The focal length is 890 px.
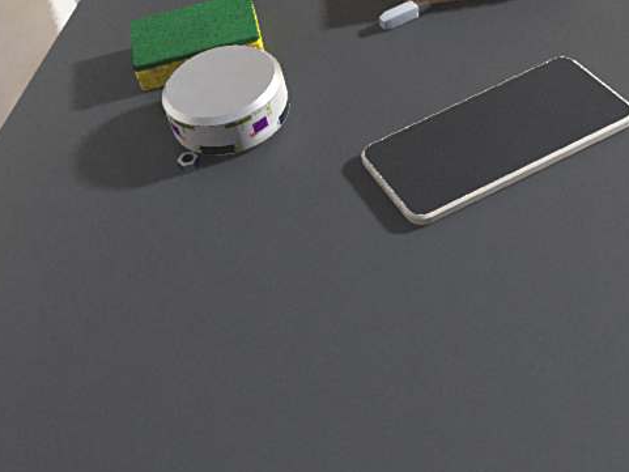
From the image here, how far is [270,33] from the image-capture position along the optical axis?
69.2cm

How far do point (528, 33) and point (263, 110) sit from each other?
0.203m

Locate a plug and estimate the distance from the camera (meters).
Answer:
(404,13), 0.661 meters

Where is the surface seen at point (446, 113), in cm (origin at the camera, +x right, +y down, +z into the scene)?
(8.7, -8.1, 58.2)

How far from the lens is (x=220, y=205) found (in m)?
0.574

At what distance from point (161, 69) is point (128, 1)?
0.138m

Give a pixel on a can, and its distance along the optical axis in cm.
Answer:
[226,100], 58.9 cm

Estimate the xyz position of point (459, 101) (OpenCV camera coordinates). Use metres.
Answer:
(0.098, -0.091, 0.599)

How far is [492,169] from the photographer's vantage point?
54.1 centimetres

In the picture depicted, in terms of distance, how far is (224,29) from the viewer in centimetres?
66.3

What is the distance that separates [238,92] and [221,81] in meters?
0.019

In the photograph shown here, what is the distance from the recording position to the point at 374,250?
20.69 inches

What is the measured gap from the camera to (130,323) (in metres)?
0.522

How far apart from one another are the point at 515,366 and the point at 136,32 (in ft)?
1.310

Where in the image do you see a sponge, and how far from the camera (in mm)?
(190, 35), 665 mm

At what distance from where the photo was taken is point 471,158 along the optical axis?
55.0 centimetres

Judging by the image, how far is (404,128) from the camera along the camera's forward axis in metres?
0.579
